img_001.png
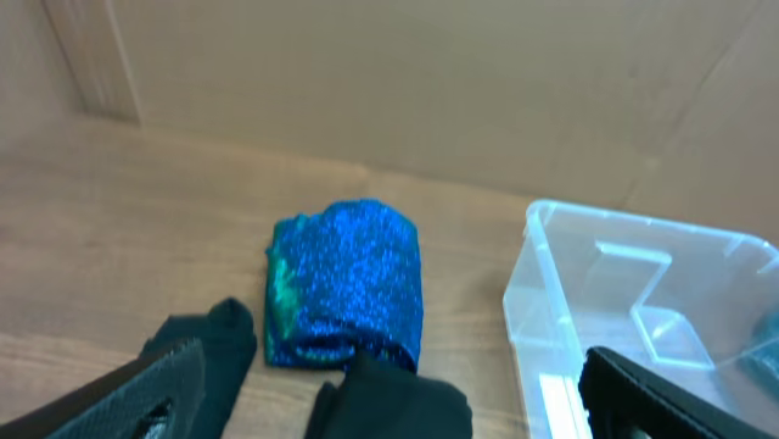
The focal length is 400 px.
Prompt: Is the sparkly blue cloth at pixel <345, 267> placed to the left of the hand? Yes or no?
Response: yes

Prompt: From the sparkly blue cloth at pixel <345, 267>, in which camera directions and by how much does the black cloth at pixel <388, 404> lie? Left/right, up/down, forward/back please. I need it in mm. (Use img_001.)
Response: 43 right / 102 down / 75 back

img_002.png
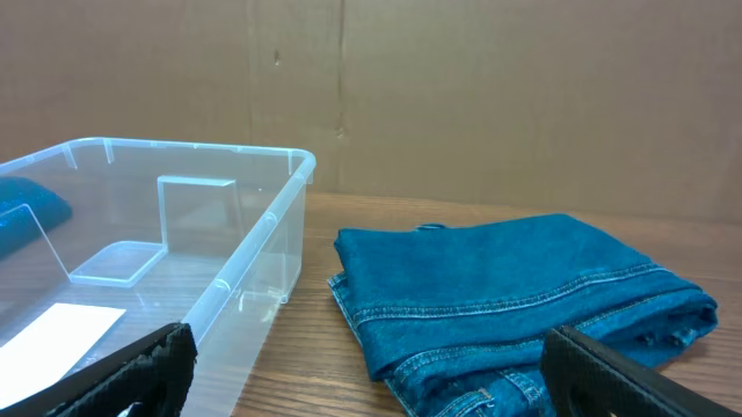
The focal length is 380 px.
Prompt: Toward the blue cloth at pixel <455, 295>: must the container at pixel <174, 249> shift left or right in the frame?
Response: right

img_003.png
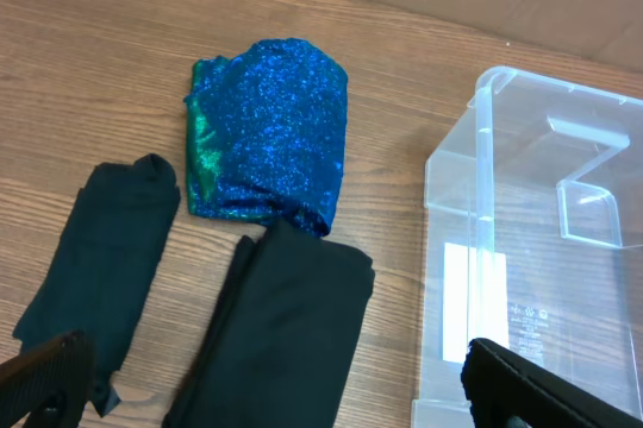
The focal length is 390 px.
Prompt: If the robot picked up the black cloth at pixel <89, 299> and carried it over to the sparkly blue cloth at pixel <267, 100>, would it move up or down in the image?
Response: up

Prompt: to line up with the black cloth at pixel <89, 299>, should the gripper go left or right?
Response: left

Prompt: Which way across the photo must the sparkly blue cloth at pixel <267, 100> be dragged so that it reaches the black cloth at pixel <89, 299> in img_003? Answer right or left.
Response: left

